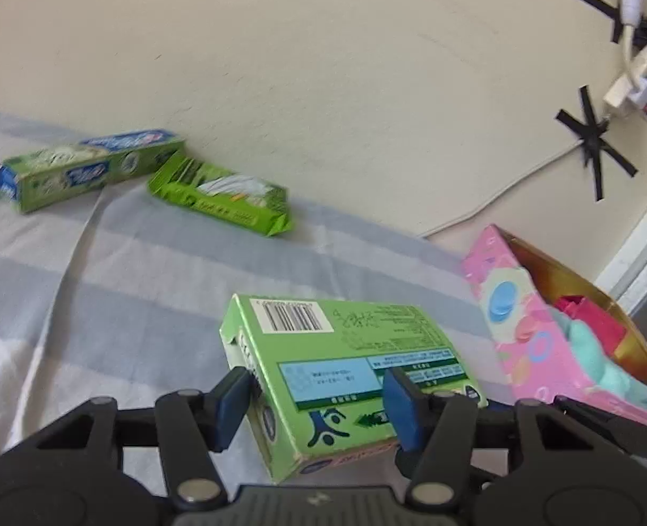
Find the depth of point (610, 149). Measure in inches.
18.8in
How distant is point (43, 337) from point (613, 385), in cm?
44.7cm
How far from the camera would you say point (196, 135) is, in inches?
16.1in
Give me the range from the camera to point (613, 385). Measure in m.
0.289m
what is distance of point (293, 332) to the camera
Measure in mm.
159mm
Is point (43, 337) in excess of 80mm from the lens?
yes
